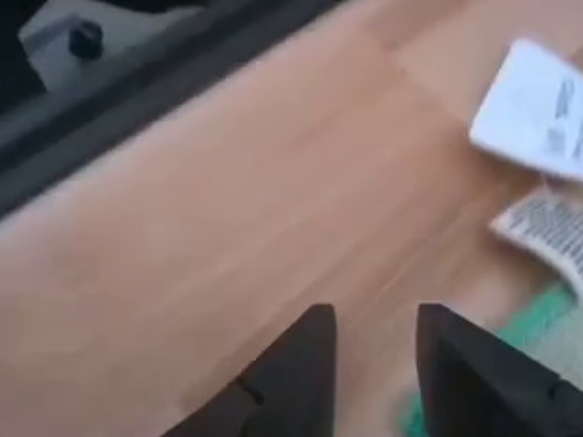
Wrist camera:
(1) point column 402, row 432 or point column 279, row 396 nearer to camera
1) point column 279, row 396 2) point column 402, row 432
Solution: 1) point column 279, row 396
(2) Less than 200 mm between the lens and point column 185, row 226?
1) Yes 2) No
Solution: 1) Yes
(3) How far does point column 262, row 83 lie from the point of view of this shot?
1) 154 mm 2) 108 mm
Solution: 1) 154 mm
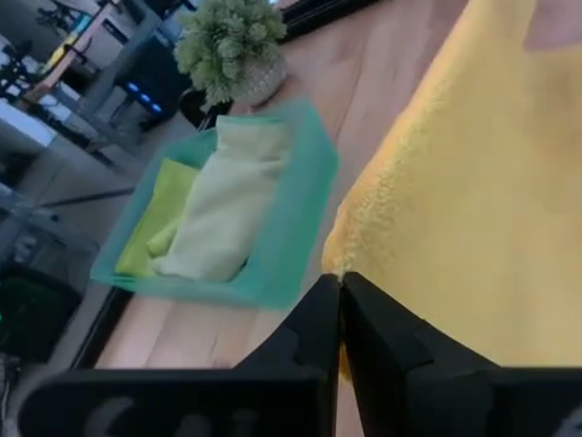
(4) point column 336, row 340 or point column 193, row 21 nearer to camera
1) point column 336, row 340 2) point column 193, row 21
Solution: 1) point column 336, row 340
(5) Less than 2000 mm between the lens and point column 109, row 166?
1) Yes 2) No
Solution: 2) No
(6) How far does point column 245, row 203 lie from the point of view of this shot?
1) 200 mm 2) 348 mm
Solution: 2) 348 mm
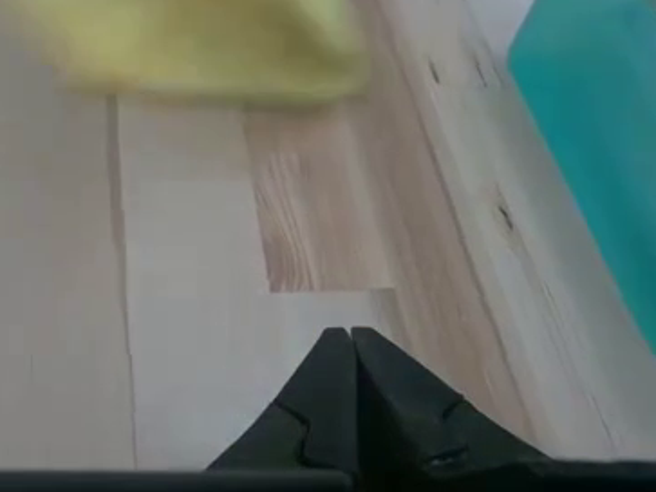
(7) point column 282, row 160 or point column 528, row 129 nearer to camera
1) point column 528, row 129 2) point column 282, row 160
Solution: 2) point column 282, row 160
(8) Less than 70 mm between the lens and point column 190, row 389?
1) Yes 2) No
Solution: 2) No
(9) How far does point column 44, row 20 lie from the point of view of this shot?
1) 101 mm 2) 203 mm
Solution: 2) 203 mm
